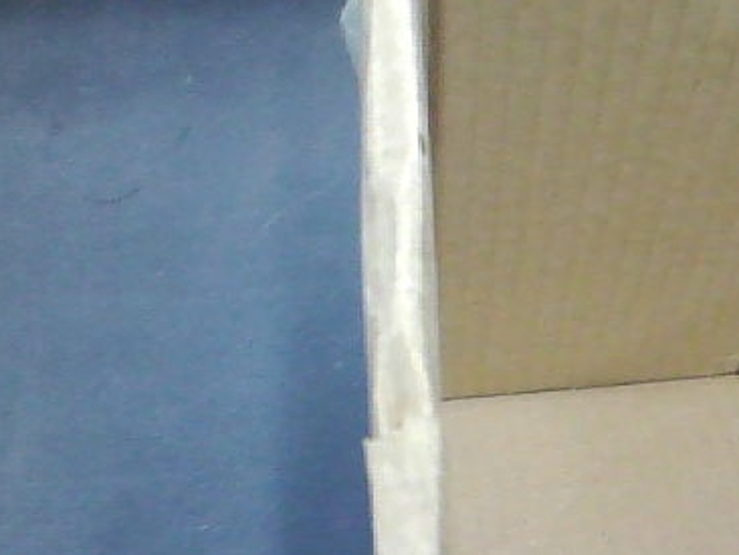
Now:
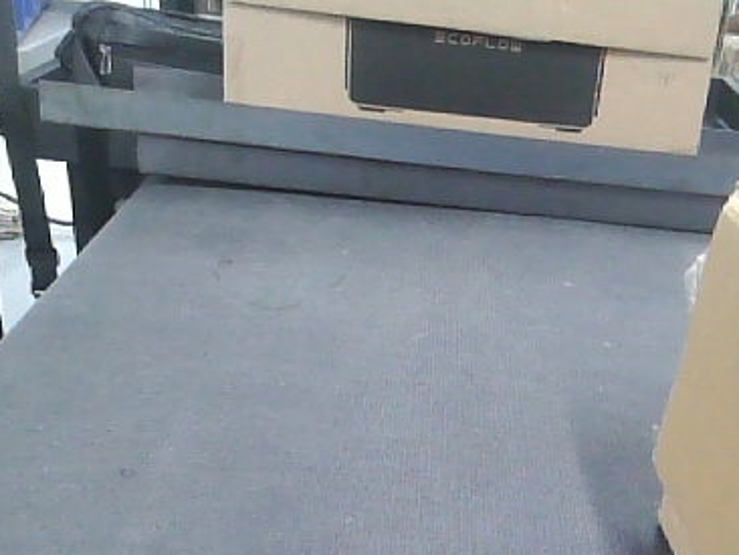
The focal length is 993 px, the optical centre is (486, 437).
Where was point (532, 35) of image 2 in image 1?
out of view
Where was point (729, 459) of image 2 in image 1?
hidden
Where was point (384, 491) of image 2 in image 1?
[240, 478]
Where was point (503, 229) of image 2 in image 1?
hidden
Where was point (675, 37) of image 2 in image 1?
out of view
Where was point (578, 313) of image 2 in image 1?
hidden
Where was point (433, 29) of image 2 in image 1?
out of view
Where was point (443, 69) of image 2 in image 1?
out of view
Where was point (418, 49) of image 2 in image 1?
out of view
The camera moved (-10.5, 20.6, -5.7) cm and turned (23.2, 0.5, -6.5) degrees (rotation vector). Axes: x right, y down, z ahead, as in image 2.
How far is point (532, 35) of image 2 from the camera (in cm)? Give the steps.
Match in image 1: out of view, so can't triangulate
Depth ≈ 104.4 cm
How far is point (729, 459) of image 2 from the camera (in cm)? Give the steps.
Match in image 1: hidden, so can't triangulate
Depth ≈ 46.3 cm
